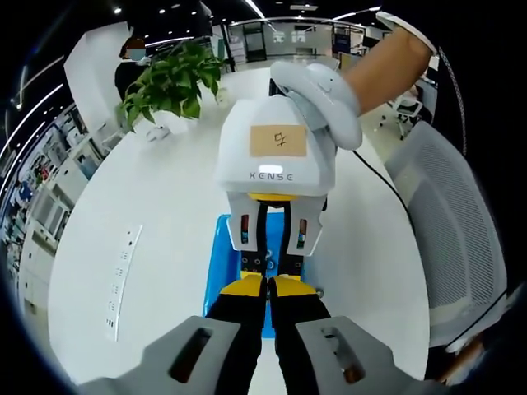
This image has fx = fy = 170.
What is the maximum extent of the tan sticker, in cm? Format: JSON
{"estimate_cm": 2.5}
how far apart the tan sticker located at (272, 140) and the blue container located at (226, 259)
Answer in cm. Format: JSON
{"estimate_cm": 21.9}
